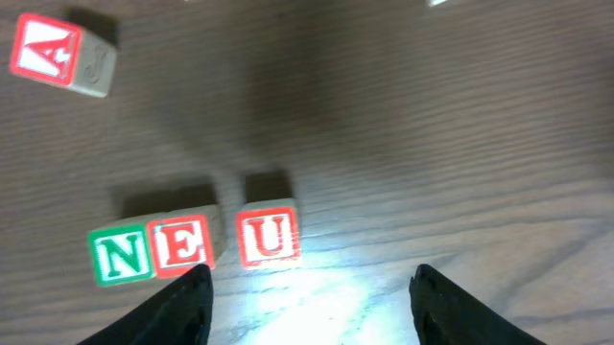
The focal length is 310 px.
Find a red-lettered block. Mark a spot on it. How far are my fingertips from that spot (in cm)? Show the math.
Where the fingertips would meet: at (306, 283), depth ≈ 9.5 cm
Red-lettered block: at (267, 218), depth ≈ 15.6 cm
Forward = object depth - fingertip depth = 15.6 - 9.5 = 6.1 cm
Right of the fingertips ≈ -2.0 cm
Down from the fingertips ≈ -1.1 cm
Straight-line distance = sqrt(forward^2 + right^2 + down^2) = sqrt(6.1^2 + (-2.0)^2 + (-1.1)^2) = 6.5 cm
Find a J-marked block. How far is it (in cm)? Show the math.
Pixel: (62, 57)
Edge pixels: (55, 86), (72, 24)
Apparent size = sqrt((72 - 55)^2 + (86 - 24)^2) = 64 px
Real size ≈ 3.1 cm
Depth = focal length * real size / apparent size = 310 * 3.1 / 64 = 15.0 cm
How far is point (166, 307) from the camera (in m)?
0.071
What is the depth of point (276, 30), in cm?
18.0
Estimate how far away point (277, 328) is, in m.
0.191
